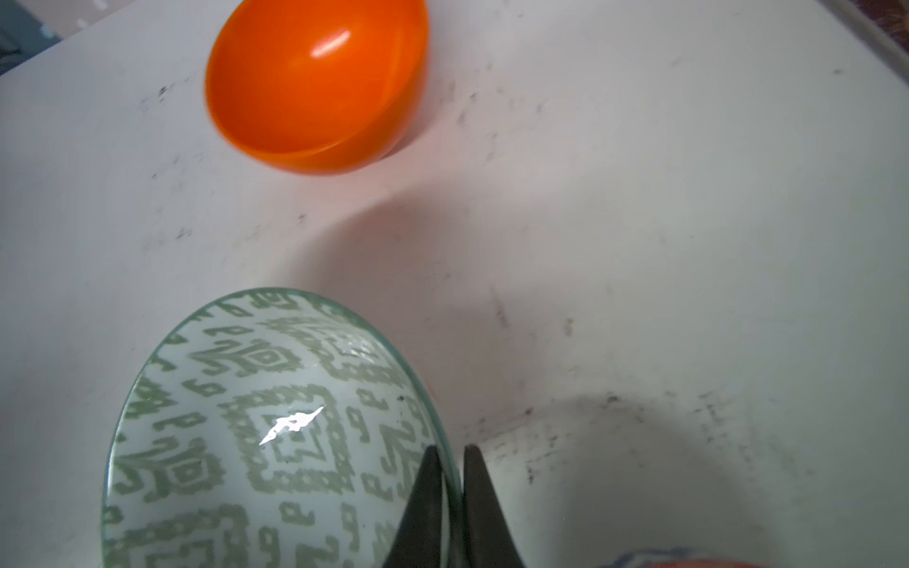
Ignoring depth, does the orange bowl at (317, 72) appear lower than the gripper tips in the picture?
no
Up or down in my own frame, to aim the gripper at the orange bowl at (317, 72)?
up
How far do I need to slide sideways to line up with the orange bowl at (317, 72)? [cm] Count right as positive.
-7.9
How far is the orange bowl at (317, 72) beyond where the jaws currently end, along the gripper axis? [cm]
14.9
